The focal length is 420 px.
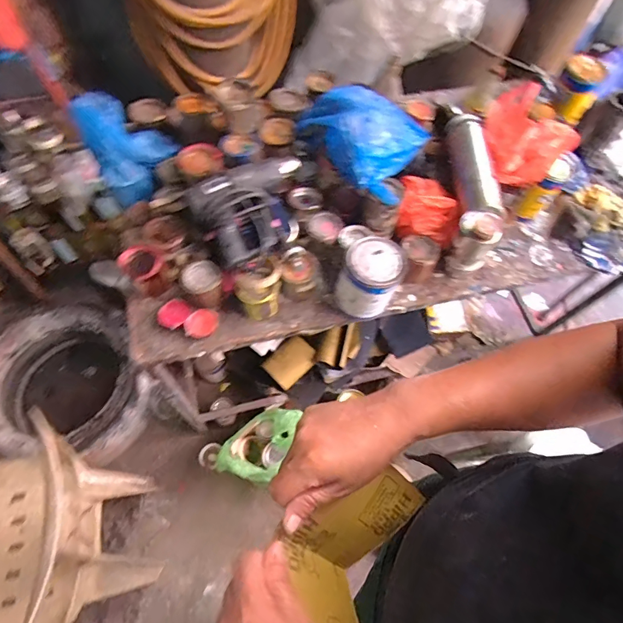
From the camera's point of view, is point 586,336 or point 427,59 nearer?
point 586,336

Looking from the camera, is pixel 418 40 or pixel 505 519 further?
pixel 418 40

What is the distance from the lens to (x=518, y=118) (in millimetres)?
824

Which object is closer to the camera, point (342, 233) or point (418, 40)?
point (342, 233)

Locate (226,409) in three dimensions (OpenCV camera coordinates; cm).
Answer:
(-26.3, 30.4, 129.2)

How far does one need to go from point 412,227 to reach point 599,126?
57.6 centimetres

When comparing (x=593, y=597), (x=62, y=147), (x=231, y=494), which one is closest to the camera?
(x=593, y=597)

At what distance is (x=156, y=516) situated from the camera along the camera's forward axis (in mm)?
1260

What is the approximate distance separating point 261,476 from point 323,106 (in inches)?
37.00

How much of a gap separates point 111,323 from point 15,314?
0.493 meters

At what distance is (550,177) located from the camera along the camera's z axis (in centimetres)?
83.9

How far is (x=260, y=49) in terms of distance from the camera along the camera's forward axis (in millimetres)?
1097

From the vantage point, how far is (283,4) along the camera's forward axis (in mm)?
1080

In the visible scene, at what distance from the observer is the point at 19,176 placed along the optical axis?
1.206 meters

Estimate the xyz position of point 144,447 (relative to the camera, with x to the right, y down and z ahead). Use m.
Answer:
(-0.528, 0.428, 1.316)

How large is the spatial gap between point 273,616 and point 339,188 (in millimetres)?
744

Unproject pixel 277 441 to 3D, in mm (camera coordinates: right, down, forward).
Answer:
(-103, 390, 1255)

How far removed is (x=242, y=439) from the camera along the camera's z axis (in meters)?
1.352

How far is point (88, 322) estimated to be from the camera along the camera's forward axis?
1.391 m

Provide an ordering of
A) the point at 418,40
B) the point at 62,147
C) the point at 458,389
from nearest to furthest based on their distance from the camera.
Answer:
the point at 458,389, the point at 418,40, the point at 62,147

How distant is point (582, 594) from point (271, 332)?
2.007 feet

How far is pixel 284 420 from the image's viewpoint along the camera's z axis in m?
1.263

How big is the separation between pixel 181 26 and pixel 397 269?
2.692ft
